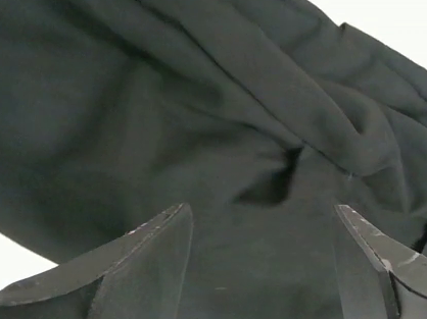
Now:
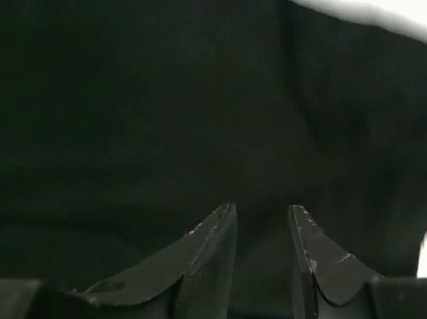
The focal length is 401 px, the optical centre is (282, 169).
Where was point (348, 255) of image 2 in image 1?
on the gripper
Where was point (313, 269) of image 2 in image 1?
on the gripper
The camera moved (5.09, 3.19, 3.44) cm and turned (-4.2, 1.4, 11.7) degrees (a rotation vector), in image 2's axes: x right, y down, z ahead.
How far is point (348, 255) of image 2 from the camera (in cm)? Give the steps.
In image 1: it moves with the camera, so can't triangulate
Depth ≈ 9.4 cm
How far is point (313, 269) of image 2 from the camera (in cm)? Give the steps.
In image 1: it moves with the camera, so can't triangulate
Depth ≈ 8.4 cm
